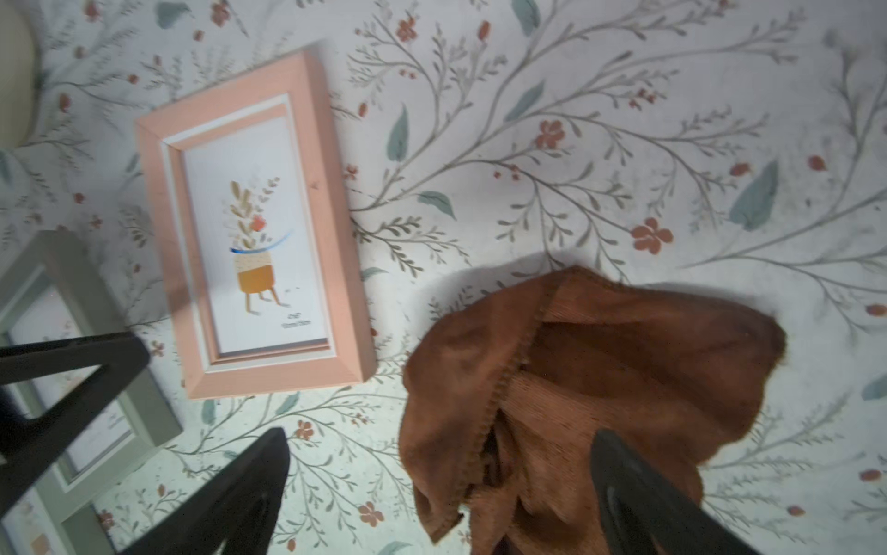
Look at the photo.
range to the rust-brown cloth near x=577, y=353: 17 centimeters
left or right the rust-brown cloth near x=577, y=353: Right
